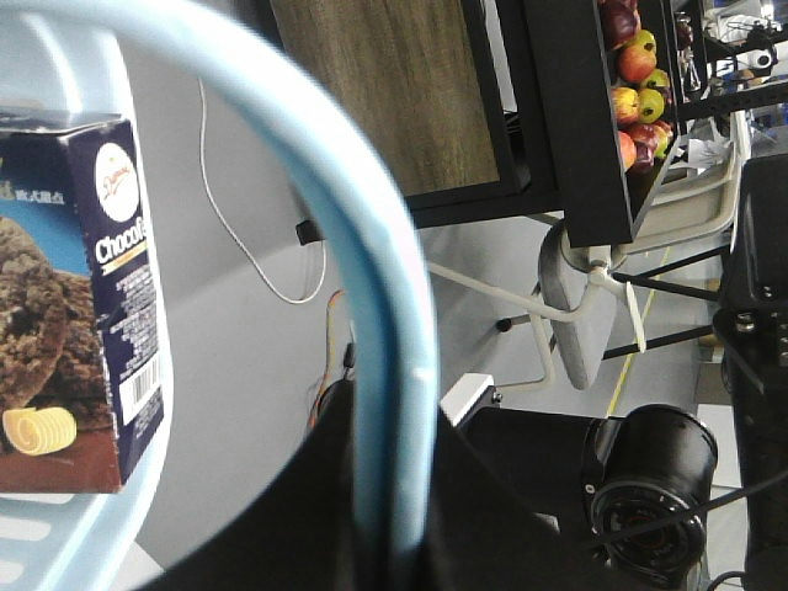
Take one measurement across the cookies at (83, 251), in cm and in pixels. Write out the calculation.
Physical size ≈ 12.5 cm
Edge pixels: (83, 121), (83, 493)
Size in the image = 493 - 121 = 372 px
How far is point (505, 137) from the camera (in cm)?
114.8
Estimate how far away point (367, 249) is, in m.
0.075
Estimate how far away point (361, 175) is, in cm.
7.2
